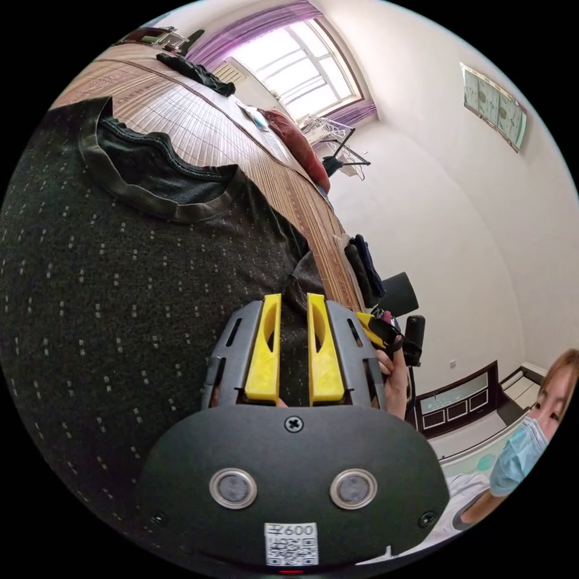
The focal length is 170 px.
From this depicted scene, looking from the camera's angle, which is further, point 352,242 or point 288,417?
point 352,242

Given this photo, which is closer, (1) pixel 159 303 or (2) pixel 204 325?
(1) pixel 159 303

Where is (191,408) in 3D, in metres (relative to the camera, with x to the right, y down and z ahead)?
(-0.060, 0.069, 0.077)

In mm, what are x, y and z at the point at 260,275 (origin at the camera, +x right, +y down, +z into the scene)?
(-36, -21, 191)

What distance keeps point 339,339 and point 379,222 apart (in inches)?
112.80

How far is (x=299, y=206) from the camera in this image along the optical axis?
0.432 meters

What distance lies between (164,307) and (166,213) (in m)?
0.076

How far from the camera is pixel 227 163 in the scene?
213mm

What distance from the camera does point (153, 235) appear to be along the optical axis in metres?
0.095

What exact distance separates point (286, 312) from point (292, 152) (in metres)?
1.017

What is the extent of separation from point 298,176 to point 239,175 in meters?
0.427

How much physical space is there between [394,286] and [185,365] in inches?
83.89

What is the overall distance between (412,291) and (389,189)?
1810mm

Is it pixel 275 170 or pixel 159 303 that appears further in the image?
pixel 275 170

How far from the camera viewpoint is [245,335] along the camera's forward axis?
0.281 feet

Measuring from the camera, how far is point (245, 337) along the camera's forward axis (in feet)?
0.278

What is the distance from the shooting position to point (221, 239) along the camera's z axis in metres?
0.155

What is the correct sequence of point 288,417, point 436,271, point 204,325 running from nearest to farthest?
point 288,417, point 204,325, point 436,271

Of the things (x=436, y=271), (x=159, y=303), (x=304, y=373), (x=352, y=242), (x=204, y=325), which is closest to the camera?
(x=159, y=303)

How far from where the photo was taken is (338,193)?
2724 mm

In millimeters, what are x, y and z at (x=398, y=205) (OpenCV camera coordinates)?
(1683, -1389, 2152)

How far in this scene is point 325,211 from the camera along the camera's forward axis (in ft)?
2.120

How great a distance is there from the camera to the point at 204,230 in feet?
0.455
